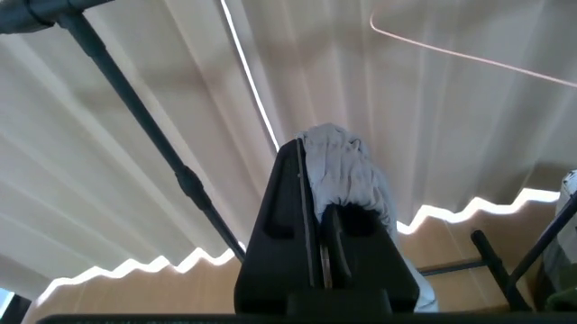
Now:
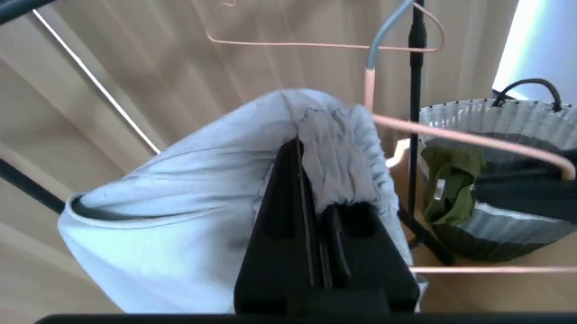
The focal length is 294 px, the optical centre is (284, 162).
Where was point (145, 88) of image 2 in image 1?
[280, 60]
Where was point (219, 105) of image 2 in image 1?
[346, 97]
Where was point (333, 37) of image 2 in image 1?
[507, 52]
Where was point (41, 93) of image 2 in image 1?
[187, 42]
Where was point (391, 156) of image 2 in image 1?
[508, 203]
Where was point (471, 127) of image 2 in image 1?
out of view
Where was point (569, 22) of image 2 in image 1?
out of view
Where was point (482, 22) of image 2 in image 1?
out of view
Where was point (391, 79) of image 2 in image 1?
[556, 118]
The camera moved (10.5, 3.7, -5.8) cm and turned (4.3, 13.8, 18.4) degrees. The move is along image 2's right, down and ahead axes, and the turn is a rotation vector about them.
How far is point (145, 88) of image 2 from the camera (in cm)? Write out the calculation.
Same point in image 1: (280, 60)
Lens distortion: small
Corrected for the turn = (280, 60) rotated by (-4.3, -13.8, -18.4) degrees = (180, 98)
Shift in x = 180 - 145 = 35 px
Pixels from centre = 180 - 284 = -104 px
Depth = (focal length · move right - pixels from centre · move ahead) / shift = (294 · 10.5 - (-104) · (-5.8)) / 35 = (3087 - 603.2) / 35 = 2483.8 / 35 = 71.0 cm
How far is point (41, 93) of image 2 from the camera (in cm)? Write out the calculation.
Same point in image 1: (187, 42)
Lens distortion: small
Corrected for the turn = (187, 42) rotated by (-4.3, -13.8, -18.4) degrees = (70, 105)
Shift in x = 70 - 41 = 29 px
Pixels from centre = 70 - 284 = -214 px
Depth = (focal length · move right - pixels from centre · move ahead) / shift = (294 · 10.5 - (-214) · (-5.8)) / 29 = (3087 - 1241.2) / 29 = 1845.8 / 29 = 63.6 cm
